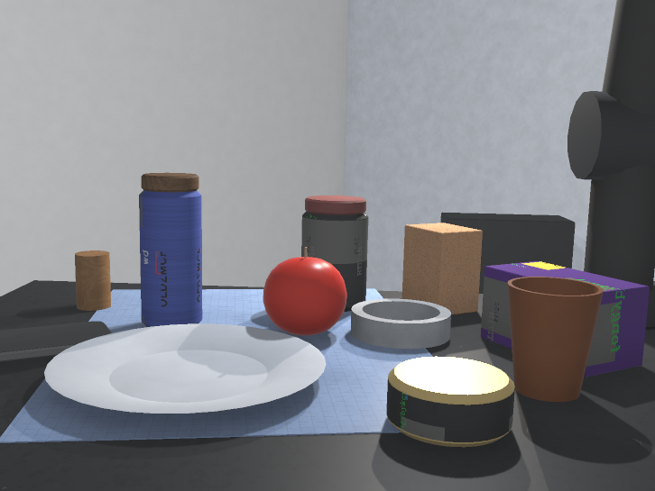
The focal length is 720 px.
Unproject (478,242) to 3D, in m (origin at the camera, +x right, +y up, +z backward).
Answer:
(0.166, 0.003, -0.795)

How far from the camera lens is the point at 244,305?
0.81m

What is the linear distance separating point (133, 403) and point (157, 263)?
21.7 centimetres

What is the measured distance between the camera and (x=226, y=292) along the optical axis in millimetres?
871

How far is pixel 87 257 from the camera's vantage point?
761 millimetres

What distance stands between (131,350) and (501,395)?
316 millimetres

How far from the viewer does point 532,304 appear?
0.53 metres

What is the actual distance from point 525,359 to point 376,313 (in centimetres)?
21.8

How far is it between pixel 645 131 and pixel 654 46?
0.273 feet

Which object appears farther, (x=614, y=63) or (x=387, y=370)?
(x=614, y=63)

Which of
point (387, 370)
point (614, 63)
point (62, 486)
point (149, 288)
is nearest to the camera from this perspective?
point (62, 486)

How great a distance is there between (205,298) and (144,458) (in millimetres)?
409

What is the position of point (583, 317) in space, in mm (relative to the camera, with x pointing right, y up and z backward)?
(186, -53, -527)

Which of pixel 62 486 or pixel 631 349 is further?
pixel 631 349

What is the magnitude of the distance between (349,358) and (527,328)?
0.538 feet

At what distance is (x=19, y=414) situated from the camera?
1.615 ft

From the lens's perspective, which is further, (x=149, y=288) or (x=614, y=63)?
(x=614, y=63)

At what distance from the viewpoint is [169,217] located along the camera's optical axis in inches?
26.58

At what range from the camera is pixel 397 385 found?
18.76 inches

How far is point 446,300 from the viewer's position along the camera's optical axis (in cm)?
78.5

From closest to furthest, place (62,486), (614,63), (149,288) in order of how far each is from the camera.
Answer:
(62,486) < (149,288) < (614,63)

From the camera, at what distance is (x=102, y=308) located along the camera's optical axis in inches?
30.55

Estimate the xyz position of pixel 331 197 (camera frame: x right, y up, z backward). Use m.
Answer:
(0.004, 0.053, -0.804)
